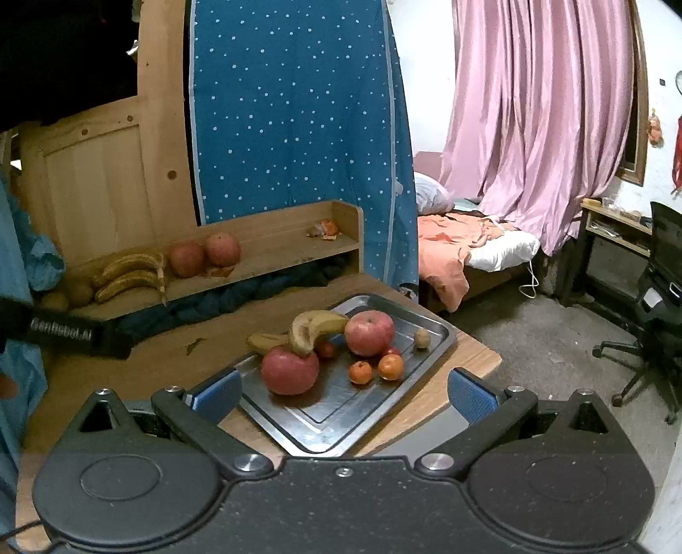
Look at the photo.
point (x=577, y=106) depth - 136.8 centimetres
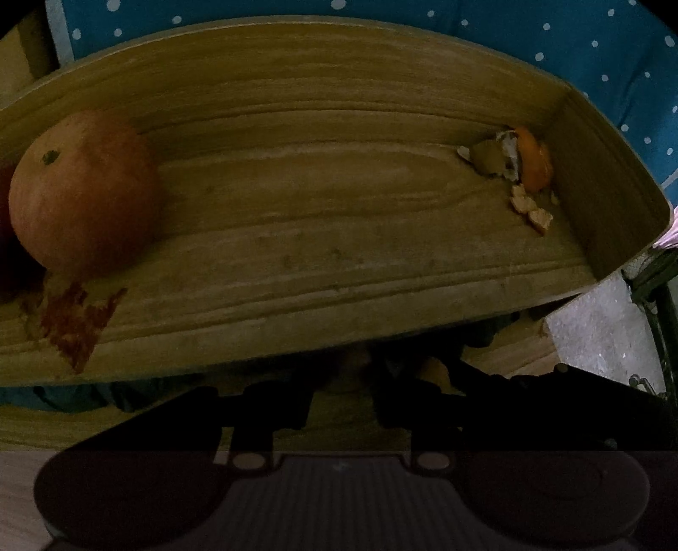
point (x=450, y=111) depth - 14.3 centimetres
